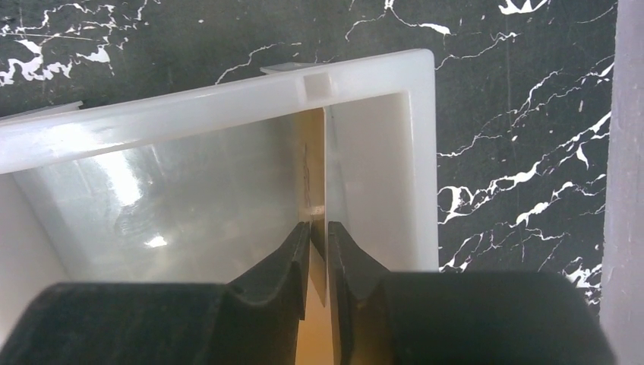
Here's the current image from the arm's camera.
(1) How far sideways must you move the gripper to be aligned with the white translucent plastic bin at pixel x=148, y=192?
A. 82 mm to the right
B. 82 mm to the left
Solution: B.
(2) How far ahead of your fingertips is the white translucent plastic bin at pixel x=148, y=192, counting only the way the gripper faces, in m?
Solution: 0.019 m.
